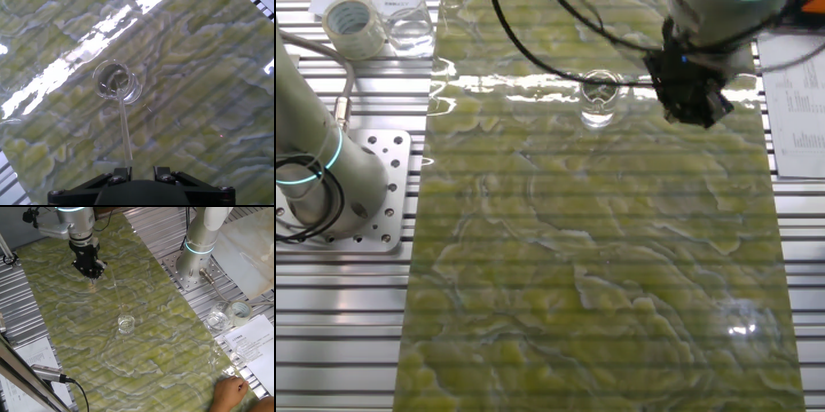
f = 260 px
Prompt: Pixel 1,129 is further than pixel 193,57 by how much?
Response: By about 9.5 centimetres.

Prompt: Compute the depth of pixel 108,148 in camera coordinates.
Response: 52.3 centimetres from the camera.

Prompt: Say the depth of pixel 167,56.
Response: It's about 51.5 centimetres away.

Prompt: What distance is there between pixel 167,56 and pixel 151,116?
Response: Around 12.6 centimetres, point to point.

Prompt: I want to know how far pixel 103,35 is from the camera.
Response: Roughly 55.9 centimetres.

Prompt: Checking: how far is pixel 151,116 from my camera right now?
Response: About 50.8 centimetres from the camera.

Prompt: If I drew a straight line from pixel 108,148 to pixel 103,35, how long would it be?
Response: approx 24.3 centimetres

